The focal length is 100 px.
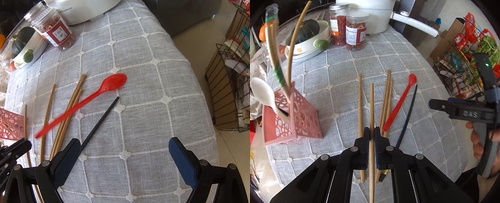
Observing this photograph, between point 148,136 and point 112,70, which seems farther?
point 112,70

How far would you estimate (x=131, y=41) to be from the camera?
205 mm

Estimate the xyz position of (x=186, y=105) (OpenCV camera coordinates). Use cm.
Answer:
(9.1, 0.0, 15.5)

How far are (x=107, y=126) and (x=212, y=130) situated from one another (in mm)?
166

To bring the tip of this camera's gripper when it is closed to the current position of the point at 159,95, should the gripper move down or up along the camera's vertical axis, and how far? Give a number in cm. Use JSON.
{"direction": "up", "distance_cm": 5.2}

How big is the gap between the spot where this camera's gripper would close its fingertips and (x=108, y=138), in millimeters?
49

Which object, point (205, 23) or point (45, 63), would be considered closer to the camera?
point (45, 63)

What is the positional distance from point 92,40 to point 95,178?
0.282m

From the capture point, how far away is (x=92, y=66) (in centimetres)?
20.8

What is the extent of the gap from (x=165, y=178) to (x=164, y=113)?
0.320 feet

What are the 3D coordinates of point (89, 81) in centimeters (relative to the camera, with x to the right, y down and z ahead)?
(-6.7, -4.4, 20.2)

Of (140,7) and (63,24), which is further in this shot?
(140,7)

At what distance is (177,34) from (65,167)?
741 mm

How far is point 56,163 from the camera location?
0.063 meters

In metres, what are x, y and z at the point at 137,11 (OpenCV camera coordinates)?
(0.033, -0.249, 0.231)

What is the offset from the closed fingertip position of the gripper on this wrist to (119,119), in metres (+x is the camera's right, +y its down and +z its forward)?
(-0.010, -0.014, 0.042)

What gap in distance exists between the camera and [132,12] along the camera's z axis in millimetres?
232

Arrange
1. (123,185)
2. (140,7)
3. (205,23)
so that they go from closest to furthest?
1. (123,185)
2. (140,7)
3. (205,23)

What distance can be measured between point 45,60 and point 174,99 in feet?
1.106

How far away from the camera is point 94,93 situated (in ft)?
0.623

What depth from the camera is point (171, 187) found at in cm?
12.5

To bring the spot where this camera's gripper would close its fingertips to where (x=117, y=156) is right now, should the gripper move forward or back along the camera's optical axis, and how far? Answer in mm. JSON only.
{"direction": "forward", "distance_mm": 27}

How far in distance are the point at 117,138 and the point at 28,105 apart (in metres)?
0.260

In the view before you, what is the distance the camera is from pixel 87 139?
0.170 metres

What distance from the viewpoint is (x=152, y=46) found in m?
0.193

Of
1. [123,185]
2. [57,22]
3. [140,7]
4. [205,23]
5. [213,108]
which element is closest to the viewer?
[123,185]

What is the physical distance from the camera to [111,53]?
0.207 metres
